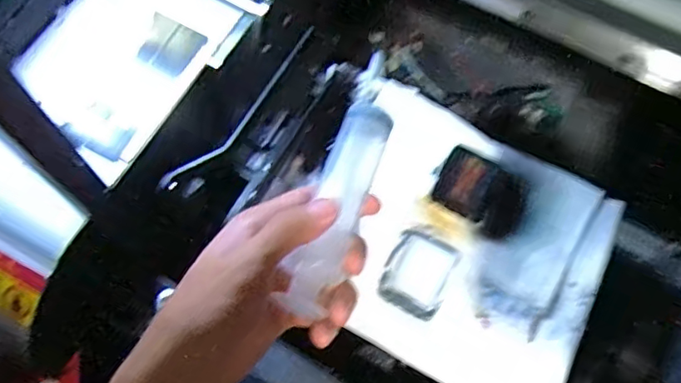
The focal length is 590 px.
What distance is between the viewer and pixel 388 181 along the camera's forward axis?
0.407m

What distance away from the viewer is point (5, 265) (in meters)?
0.369

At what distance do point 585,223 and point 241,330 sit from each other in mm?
251

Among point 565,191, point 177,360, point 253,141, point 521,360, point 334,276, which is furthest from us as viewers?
point 253,141

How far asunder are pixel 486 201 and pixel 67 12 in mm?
336

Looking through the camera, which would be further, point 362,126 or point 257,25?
point 257,25

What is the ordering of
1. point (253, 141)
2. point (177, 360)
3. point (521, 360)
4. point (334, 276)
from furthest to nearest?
point (253, 141)
point (521, 360)
point (334, 276)
point (177, 360)

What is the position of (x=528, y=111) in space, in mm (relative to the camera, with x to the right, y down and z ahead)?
(184, -78, 581)

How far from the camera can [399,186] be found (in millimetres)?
408

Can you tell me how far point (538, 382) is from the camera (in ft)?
1.233

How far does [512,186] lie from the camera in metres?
0.413

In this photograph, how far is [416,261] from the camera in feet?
1.251

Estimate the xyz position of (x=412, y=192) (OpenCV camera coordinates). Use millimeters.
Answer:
(50, 1, 410)

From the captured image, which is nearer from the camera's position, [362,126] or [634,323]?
[362,126]

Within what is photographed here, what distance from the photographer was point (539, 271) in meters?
0.403

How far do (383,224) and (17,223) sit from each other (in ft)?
0.806

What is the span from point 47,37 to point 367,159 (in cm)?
25.3

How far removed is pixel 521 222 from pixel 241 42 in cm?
24.1

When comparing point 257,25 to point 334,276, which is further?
point 257,25

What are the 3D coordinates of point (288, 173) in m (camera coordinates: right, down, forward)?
(-0.037, -0.013, 0.420)

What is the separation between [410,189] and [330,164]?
0.262 ft

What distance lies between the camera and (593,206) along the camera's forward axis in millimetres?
418

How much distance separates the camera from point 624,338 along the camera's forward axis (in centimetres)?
45.2
